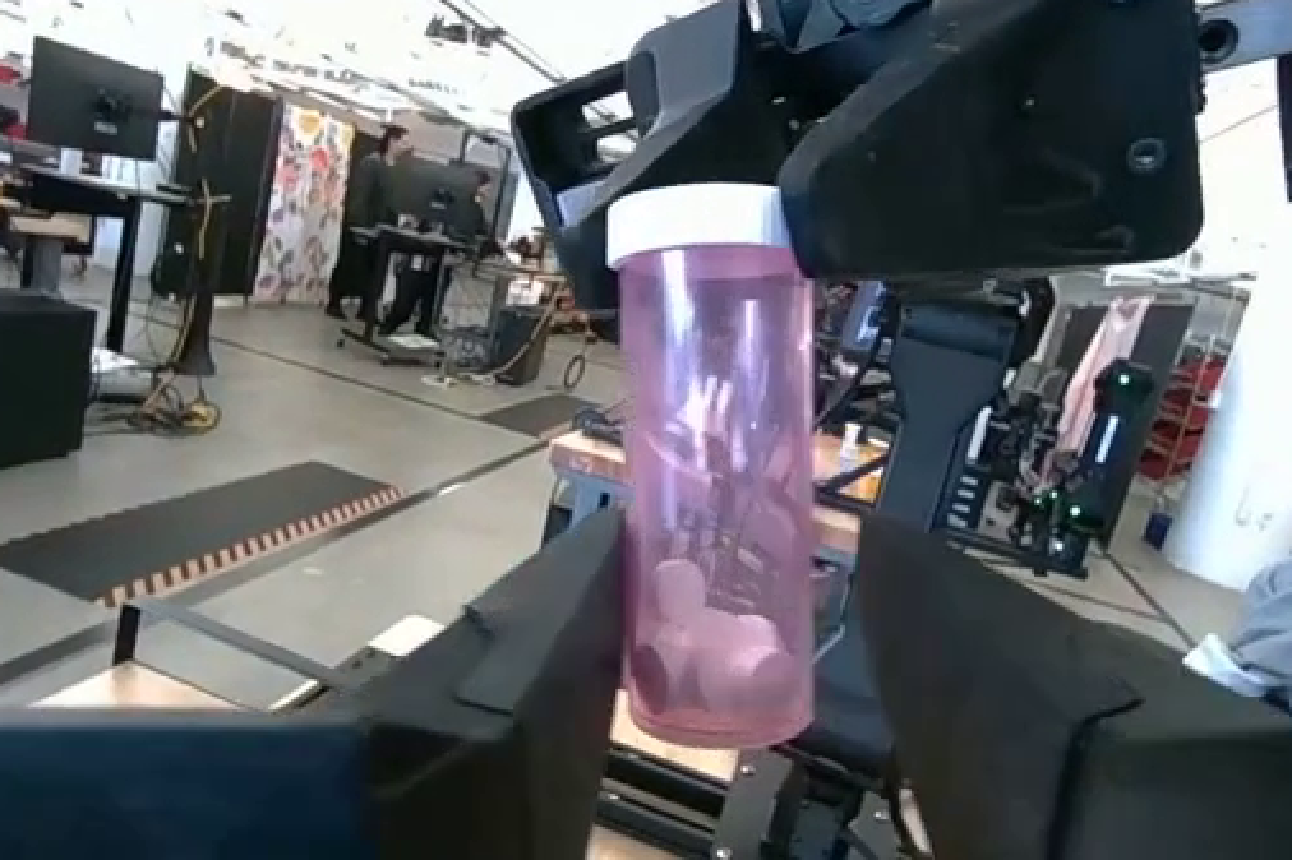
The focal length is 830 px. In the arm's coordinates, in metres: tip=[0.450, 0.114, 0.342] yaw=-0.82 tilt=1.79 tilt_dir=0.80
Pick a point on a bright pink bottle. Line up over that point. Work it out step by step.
Bright pink bottle: pixel (718, 475)
Going straight down, the gripper lands at: (758, 551)
Gap right in the image ≈ -0.008 m
Gap up in the image ≈ -0.005 m, after correcting for the viewing angle (in raw pixels, the point is above the landing spot)
Image right, in the arm's axes = (cos(yaw), sin(yaw)) = (cos(-0.82), sin(-0.82)) = (0.682, -0.731)
Image up, in the arm's axes = (-sin(yaw), cos(yaw)) = (0.731, 0.682)
Move = gap right × image right + gap up × image up = -0.008 × (0.682, -0.731) + (-0.005) × (0.731, 0.682) = (-0.009, 0.002) m
New position = tip + move = (0.450, 0.114) + (-0.009, 0.002) = (0.441, 0.116) m
Distance to move = √((-0.009)² + 0.002²) = 0.009 m
Lined up before the move (within 0.02 m)? 0.009 < 0.02, so yes
